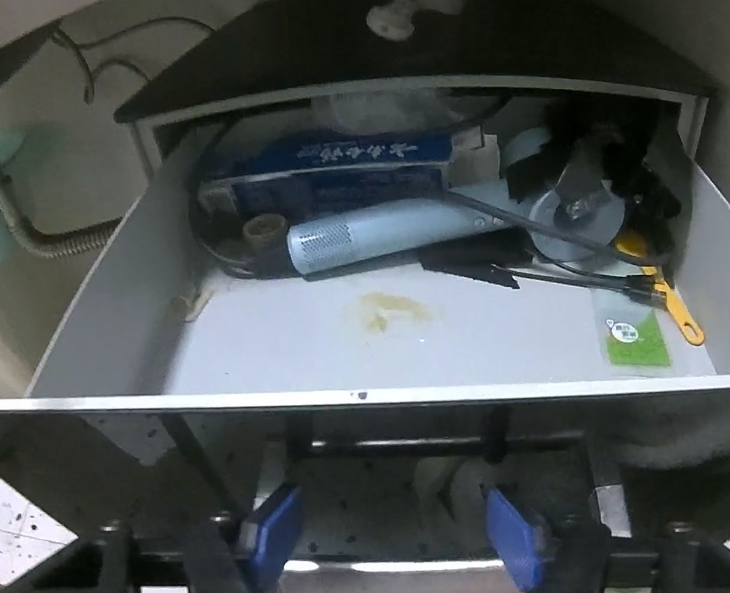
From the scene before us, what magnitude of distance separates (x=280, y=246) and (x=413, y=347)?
0.433ft

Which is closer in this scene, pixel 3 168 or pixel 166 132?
pixel 166 132

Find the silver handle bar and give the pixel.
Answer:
(393, 573)

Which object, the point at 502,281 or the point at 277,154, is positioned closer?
the point at 502,281

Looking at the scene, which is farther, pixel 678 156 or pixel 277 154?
pixel 277 154

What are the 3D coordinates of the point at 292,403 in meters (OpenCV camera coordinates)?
(-0.020, 0.029, 0.135)

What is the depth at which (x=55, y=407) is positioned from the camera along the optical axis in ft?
0.47

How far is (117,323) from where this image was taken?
290mm

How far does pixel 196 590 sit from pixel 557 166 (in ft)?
1.07

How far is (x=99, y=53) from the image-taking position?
0.66 meters

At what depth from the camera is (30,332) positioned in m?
0.82

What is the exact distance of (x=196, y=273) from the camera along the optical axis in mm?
397

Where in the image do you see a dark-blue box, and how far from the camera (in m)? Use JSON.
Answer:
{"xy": [332, 173], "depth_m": 0.383}

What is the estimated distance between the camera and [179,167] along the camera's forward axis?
387 millimetres

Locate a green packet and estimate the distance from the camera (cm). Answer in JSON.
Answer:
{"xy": [637, 342], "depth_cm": 29.8}

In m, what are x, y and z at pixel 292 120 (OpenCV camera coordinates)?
(-0.061, -0.146, 0.397)

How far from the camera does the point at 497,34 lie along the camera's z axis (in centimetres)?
36.4

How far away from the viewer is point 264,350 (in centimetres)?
33.3

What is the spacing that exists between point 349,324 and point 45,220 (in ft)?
2.92

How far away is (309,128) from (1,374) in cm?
79.0
